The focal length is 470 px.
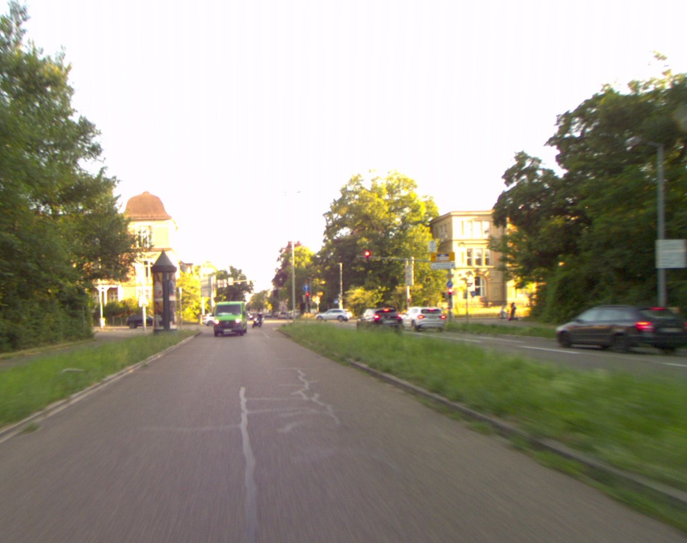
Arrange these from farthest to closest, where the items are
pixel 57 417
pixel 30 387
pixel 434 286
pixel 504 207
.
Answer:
pixel 434 286, pixel 504 207, pixel 30 387, pixel 57 417

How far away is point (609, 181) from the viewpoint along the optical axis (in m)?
26.0

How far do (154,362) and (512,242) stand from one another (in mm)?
34146

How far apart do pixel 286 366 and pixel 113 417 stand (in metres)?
7.05

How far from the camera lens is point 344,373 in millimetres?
12199

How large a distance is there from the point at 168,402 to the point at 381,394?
161 inches

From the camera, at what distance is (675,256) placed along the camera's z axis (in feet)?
65.3

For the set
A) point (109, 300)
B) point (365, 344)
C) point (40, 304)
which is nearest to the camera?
point (365, 344)

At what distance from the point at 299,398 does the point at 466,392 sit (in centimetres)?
284

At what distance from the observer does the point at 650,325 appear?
1577cm

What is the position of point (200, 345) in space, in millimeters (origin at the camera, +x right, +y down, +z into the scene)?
(-7274, 3682, 22416)

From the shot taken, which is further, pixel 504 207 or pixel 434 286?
pixel 434 286

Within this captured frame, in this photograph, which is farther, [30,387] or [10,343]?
[10,343]

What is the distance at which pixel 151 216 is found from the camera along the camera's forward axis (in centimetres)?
6315

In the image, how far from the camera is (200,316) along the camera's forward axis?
5933 centimetres

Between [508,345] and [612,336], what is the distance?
4620 mm

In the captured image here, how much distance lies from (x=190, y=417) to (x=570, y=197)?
25.3 m

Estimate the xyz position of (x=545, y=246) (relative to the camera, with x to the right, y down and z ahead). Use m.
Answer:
(10.11, -1.14, 28.11)

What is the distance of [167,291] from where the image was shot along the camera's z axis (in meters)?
26.6

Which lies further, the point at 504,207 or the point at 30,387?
the point at 504,207

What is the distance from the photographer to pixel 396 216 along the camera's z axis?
264ft

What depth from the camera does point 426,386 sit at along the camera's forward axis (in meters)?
8.78

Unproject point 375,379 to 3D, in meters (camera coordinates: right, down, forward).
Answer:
(0.61, 2.47, 10.94)
